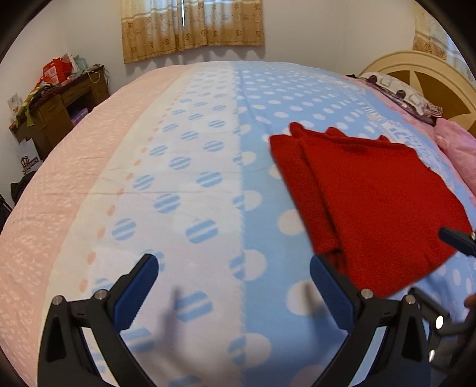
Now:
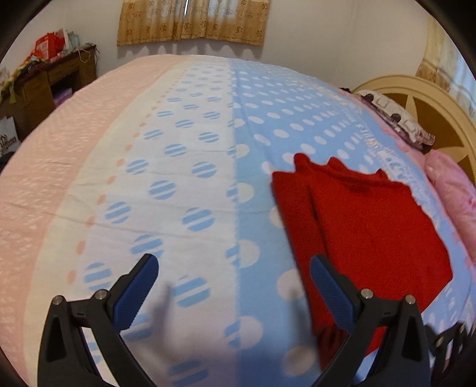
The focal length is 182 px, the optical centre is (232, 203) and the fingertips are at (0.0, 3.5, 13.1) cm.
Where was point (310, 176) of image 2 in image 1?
[305, 138]
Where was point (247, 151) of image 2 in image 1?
[249, 129]
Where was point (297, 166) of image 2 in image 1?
[292, 132]
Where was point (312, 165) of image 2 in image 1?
[307, 131]
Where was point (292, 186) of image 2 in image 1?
[288, 147]
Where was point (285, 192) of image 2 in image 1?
[280, 150]
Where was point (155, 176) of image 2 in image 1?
[174, 154]
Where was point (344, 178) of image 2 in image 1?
[340, 141]
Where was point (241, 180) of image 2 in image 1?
[245, 150]
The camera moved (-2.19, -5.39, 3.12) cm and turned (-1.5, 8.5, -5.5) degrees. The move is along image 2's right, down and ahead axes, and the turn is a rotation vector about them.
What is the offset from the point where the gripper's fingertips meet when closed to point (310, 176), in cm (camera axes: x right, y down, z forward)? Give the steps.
Match in image 1: (305, 138)
Lens distortion: too large to triangulate
Depth by eye ≈ 20.7 cm
Right of the camera ≈ 9.6 cm
Down from the camera ≈ -3.3 cm
From the fingertips = (right, down, depth) - fingertips = (9.6, -3.3, 20.7) - (0.0, 3.5, 13.1) = (9.6, -6.8, 7.6) cm
If I closed now, would that point be between the fingertips? no
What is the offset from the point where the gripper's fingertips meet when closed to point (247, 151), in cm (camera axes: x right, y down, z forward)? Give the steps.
Match in image 1: (249, 129)
Lens distortion: too large to triangulate
Depth by eye ≈ 25.2 cm
Right of the camera ≈ 2.2 cm
Down from the camera ≈ -7.4 cm
From the fingertips = (right, down, depth) - fingertips = (2.2, -7.4, 25.2) - (0.0, 3.5, 13.1) = (2.2, -10.9, 12.1) cm
If I closed now, would that point be between the fingertips? no
